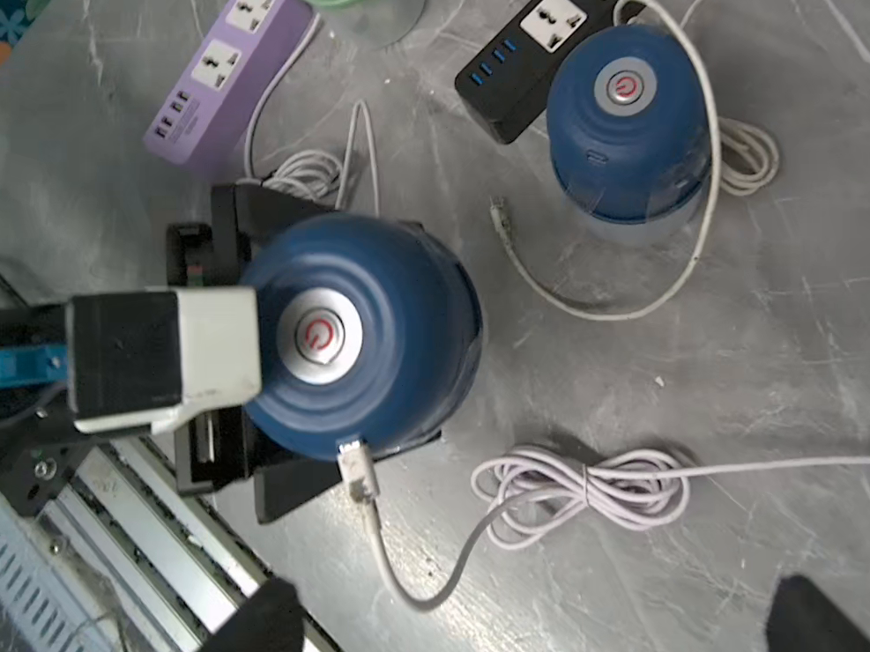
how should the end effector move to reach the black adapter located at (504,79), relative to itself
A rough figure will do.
Left: 12mm; up: 19mm; forward: 350mm.

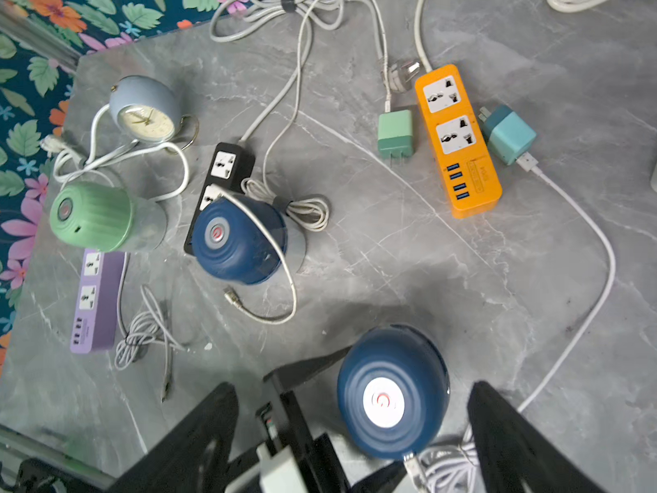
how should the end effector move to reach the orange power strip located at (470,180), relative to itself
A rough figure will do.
Right: 127mm; up: 12mm; forward: 220mm.

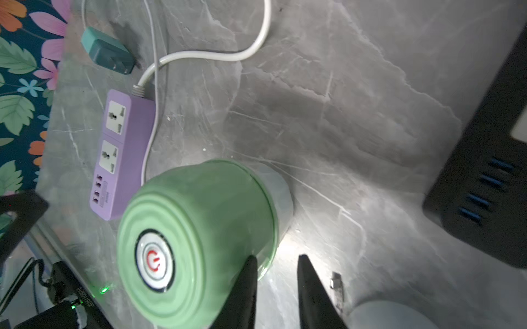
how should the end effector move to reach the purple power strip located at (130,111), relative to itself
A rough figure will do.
Left: 175mm; up: 37mm; forward: 162mm.

